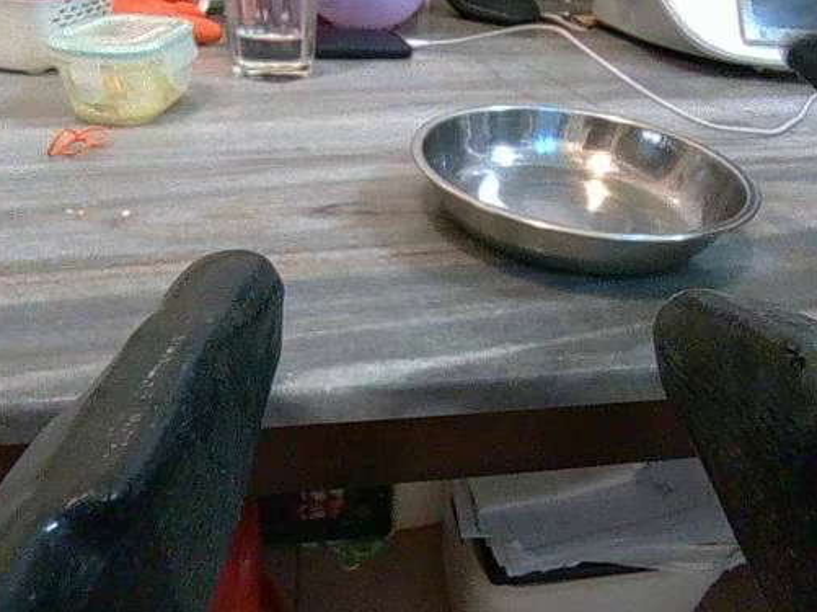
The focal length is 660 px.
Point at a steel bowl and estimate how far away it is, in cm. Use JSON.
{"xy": [569, 190], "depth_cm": 34.1}
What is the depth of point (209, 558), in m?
0.074
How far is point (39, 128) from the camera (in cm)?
37.7
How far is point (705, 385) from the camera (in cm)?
9.2
